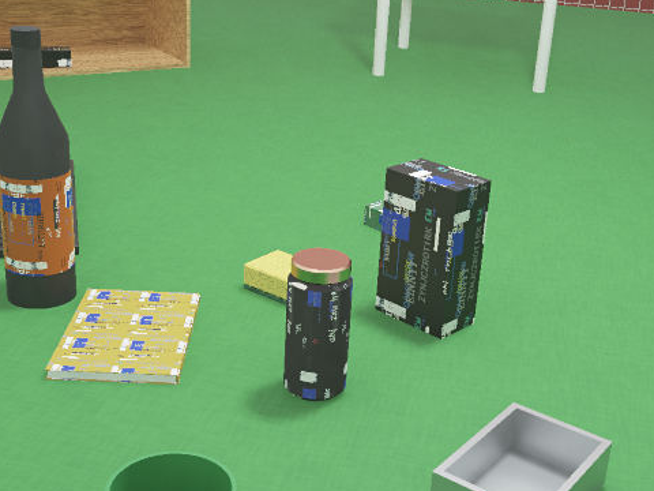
At what distance from the camera does the jar at column 318, row 323 appear?

88.7 cm

Give the depth of the book at column 127, row 337 relative to the camera.

100.2 cm

Guess how far the box at column 432, row 246 is from the lens.

103.3 cm

Estimate the distance from the camera to point column 63, row 145.

103.1 cm

need distance the book at column 127, row 337 to the box at column 432, row 246

33.5 cm

Is point column 108, row 40 farther from the camera than point column 414, row 244?

yes

